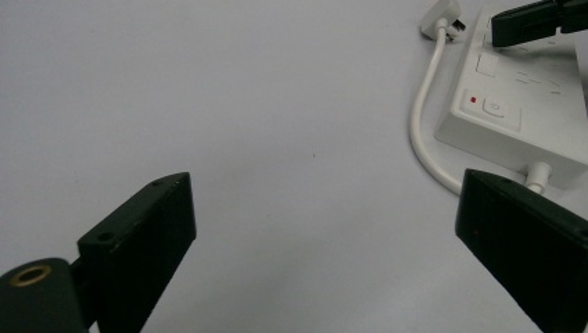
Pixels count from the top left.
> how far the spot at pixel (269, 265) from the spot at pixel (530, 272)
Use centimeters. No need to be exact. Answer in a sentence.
Going straight from the spot at pixel (269, 265) to the spot at pixel (530, 272) covers 11 centimeters.
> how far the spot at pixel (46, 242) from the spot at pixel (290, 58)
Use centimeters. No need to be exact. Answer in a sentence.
Going straight from the spot at pixel (46, 242) to the spot at pixel (290, 58) covers 21 centimeters.
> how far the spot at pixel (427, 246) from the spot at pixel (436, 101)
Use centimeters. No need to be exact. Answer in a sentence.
Going straight from the spot at pixel (427, 246) to the spot at pixel (436, 101) covers 13 centimeters.
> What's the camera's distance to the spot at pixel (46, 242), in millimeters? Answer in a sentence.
The z-distance from the camera to the spot at pixel (46, 242) is 145 millimeters.
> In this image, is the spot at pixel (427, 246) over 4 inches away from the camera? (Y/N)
Y
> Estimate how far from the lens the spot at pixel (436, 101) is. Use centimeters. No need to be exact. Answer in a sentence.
The depth of the spot at pixel (436, 101) is 24 centimeters.
